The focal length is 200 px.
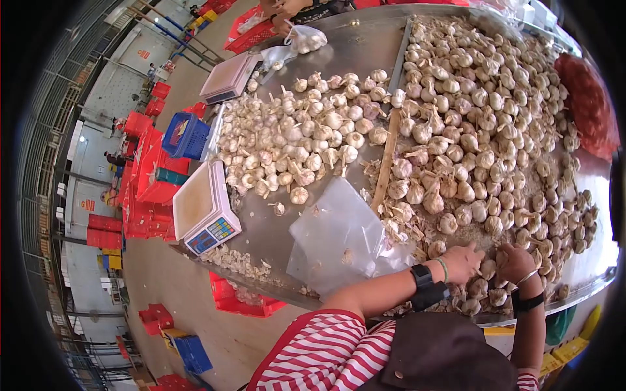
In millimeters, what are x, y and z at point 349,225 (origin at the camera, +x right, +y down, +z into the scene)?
(72, 71, 495)

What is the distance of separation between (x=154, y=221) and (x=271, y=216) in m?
2.01

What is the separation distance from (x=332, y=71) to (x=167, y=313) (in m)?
3.81

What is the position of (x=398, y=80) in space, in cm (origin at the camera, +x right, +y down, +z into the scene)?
(25.4, -38.2, 53.6)

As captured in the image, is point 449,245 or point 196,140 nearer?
point 449,245

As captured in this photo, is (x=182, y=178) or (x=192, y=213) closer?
(x=192, y=213)

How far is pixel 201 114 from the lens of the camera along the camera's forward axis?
141.0 cm

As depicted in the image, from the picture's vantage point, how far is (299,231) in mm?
590

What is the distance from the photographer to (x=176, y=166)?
115.3cm

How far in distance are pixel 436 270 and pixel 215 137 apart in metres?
0.93

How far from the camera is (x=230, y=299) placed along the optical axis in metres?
1.42

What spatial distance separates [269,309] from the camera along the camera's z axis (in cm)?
116.6

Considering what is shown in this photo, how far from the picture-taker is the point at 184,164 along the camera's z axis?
1.25m

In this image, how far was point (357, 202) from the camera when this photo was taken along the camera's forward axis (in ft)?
1.66

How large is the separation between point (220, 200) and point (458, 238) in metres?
0.76

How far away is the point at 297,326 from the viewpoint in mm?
236

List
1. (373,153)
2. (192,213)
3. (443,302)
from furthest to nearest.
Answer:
(192,213), (373,153), (443,302)

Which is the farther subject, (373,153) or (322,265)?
(373,153)

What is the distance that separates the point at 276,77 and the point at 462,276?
1.07m

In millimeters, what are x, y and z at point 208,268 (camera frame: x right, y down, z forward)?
(-467, 298, 706)

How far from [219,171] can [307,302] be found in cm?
58.0

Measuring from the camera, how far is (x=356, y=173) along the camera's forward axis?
0.57 metres

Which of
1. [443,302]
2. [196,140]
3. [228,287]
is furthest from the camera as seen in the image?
[228,287]
